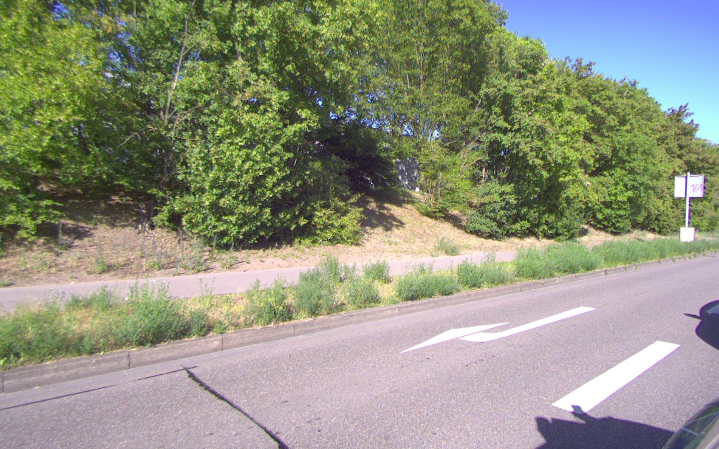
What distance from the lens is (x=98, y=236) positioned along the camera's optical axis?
9.42 metres

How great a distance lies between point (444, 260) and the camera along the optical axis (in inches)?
499

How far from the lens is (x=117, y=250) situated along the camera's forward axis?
9123mm

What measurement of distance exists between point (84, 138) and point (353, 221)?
729cm

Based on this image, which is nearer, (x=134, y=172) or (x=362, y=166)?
(x=134, y=172)

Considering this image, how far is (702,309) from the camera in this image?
7.57m

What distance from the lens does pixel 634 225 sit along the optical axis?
112ft

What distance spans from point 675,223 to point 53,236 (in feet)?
136

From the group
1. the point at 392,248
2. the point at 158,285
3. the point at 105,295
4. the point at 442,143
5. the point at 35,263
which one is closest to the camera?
the point at 105,295

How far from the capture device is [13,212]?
8.21 metres

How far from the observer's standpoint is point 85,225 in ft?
31.6

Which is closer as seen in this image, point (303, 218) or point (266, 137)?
point (266, 137)

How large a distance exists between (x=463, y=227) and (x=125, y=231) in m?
13.3

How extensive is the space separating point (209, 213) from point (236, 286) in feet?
12.9

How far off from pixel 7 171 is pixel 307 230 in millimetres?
7241

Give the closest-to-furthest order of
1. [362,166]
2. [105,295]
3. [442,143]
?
[105,295]
[362,166]
[442,143]

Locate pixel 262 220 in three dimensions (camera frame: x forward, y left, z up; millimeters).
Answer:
(10721, 2465, 110)

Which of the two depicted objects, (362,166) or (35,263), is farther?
(362,166)

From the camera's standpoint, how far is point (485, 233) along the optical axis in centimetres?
1838

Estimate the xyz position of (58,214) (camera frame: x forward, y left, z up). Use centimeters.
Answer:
(869, 623, 20)

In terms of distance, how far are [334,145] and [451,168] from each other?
715cm

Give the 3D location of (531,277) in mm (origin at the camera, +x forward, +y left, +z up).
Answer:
(10245, -4162, -1239)

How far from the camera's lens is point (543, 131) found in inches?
664
